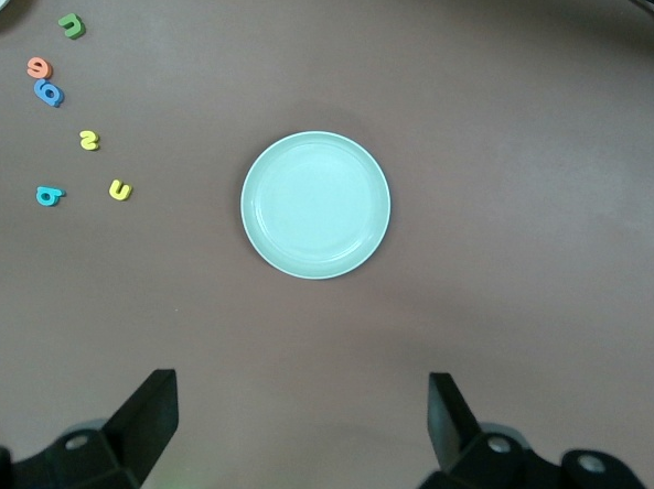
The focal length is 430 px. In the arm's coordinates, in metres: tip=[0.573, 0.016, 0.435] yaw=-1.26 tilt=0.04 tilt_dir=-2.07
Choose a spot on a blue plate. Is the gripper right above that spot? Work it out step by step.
Blue plate: at (315, 197)
Where the gripper would land: (314, 224)
Offset right in the image ≈ 0.002 m
Offset up in the image ≈ 0.036 m
Image right, in the arm's axes = (cos(yaw), sin(yaw)) = (cos(-1.26), sin(-1.26)) = (0.306, -0.952)
Image up, in the arm's axes = (-sin(yaw), cos(yaw)) = (0.952, 0.306)
Move = offset right × image right + offset up × image up = 0.002 × (0.306, -0.952) + 0.036 × (0.952, 0.306) = (0.035, 0.009) m
Target = tip + move = (0.573, 0.016) + (0.035, 0.009) = (0.608, 0.025) m
Length of the move = √(0.035² + 0.009²) = 0.036 m
Lined up (within 0.02 m)? 0.036 ≥ 0.02, so no
